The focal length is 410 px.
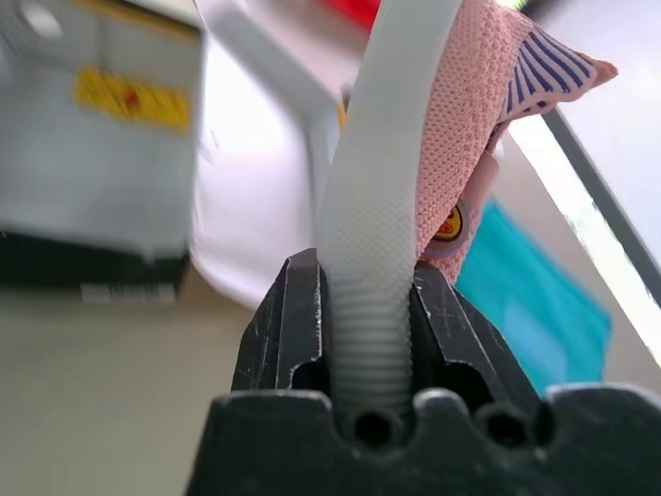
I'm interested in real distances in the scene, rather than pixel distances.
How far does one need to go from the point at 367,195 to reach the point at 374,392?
0.036m

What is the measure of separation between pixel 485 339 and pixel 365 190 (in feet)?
0.114

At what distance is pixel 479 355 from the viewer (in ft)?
0.201

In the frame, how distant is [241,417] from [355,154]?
5.4 cm

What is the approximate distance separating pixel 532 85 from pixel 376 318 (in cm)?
8.7

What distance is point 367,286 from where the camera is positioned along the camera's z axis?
0.073 metres

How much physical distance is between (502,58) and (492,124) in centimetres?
1.9

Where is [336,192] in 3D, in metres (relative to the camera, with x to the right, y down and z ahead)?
(0.002, -0.011, 0.082)

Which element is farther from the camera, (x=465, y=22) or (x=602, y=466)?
(x=465, y=22)

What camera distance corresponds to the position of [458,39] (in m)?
0.096

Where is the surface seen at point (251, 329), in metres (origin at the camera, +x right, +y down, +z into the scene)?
(-0.012, 0.014, 0.067)

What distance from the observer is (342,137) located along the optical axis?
0.289 feet

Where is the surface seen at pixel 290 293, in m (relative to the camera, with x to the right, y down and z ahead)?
(-0.006, 0.008, 0.070)

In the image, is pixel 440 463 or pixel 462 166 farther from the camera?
pixel 462 166

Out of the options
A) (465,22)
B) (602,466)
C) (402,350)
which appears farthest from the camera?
(465,22)

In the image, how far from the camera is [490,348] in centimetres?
6.2

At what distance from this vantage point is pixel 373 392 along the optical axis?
69 mm

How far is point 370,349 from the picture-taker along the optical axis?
2.77 inches

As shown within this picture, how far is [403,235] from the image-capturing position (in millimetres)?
76

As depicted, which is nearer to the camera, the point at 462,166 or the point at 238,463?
the point at 238,463

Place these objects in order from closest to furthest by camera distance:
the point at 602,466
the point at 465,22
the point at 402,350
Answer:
1. the point at 602,466
2. the point at 402,350
3. the point at 465,22

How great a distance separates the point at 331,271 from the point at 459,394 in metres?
0.030

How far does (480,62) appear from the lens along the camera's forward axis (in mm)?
98
